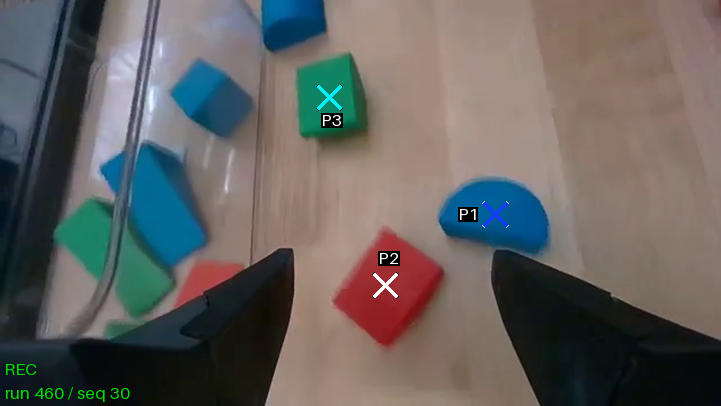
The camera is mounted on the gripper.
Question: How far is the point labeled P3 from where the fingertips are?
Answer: Distance from the fingertips to the point labeled P3: 10.1 cm.

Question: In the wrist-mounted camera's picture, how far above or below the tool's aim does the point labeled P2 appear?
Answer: In the end effector frame, the vertical misalignment between the approach axis and the point labeled P2 is 2.2 cm down.

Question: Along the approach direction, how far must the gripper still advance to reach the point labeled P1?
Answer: Along where the gripper points, the separation between its tips and the point labeled P1 is 2.4 cm.

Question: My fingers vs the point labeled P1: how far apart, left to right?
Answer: The sideways correction needed to align the end effector with the point labeled P1 is 3.6 cm to the right.

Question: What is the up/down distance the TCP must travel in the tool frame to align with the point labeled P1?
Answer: The up/down move of the end effector in its own frame that lines it up with the point labeled P1 is 0.9 cm up.

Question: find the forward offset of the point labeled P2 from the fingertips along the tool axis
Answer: The point labeled P2 lies ahead of the gripper tips, along the gripper axis, by 2.7 cm.

